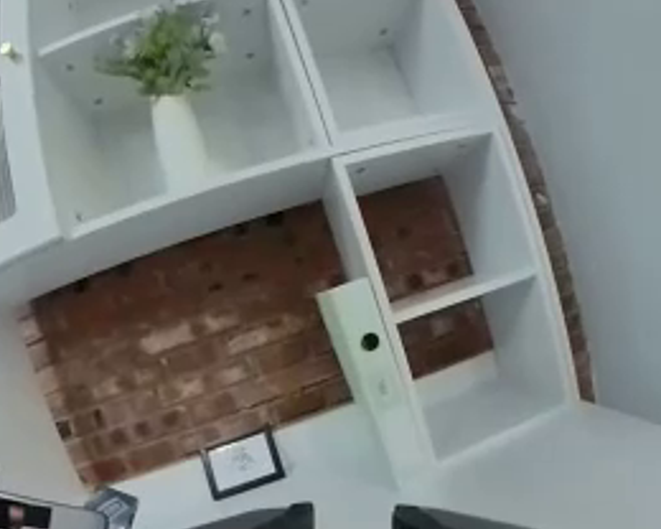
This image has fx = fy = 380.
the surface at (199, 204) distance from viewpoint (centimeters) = 58.9
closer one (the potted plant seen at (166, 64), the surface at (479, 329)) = potted plant seen at (166, 64)
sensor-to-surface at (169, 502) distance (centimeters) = 68.9
